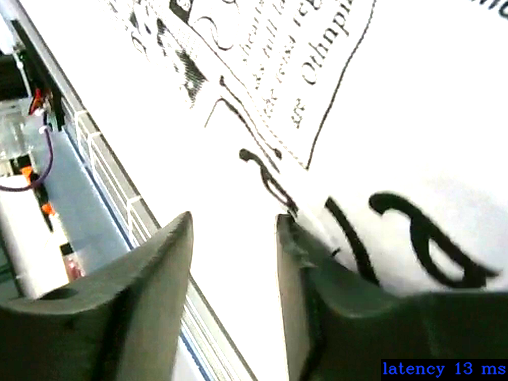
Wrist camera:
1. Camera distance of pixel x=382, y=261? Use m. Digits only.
0.098
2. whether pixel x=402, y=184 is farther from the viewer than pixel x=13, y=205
No.
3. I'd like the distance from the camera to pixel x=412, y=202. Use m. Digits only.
0.086
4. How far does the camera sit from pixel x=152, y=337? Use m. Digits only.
0.088
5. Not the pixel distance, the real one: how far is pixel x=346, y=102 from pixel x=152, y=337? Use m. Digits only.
0.070
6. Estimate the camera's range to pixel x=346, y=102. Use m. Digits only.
0.094
